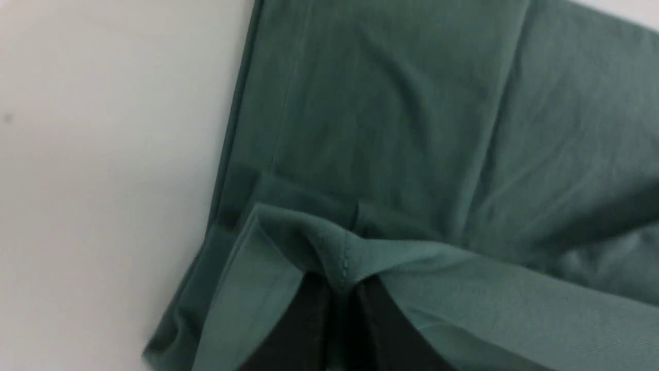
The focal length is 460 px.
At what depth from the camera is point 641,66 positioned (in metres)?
0.270

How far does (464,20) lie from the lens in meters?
0.255

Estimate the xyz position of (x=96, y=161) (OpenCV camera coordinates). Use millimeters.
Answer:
(-110, -14, 219)

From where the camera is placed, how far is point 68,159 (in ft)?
0.710

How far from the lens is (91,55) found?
0.700 ft

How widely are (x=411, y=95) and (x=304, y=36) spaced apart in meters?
0.065

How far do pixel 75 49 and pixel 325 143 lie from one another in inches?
4.88

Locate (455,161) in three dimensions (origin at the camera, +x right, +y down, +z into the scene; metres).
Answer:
(0.067, -0.016, 0.252)

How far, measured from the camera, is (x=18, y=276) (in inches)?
8.50

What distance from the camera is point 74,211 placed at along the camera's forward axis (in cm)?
21.9

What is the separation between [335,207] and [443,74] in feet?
0.306

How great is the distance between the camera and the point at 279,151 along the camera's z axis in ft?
0.791

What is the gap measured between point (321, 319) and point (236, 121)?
0.533ft

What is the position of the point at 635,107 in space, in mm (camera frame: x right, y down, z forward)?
(173, -47, 266)

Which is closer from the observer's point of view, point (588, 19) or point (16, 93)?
point (16, 93)

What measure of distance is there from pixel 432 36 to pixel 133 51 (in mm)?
152

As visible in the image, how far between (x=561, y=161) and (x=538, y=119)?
26 mm

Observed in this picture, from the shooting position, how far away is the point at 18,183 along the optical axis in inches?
8.35

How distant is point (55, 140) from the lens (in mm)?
214
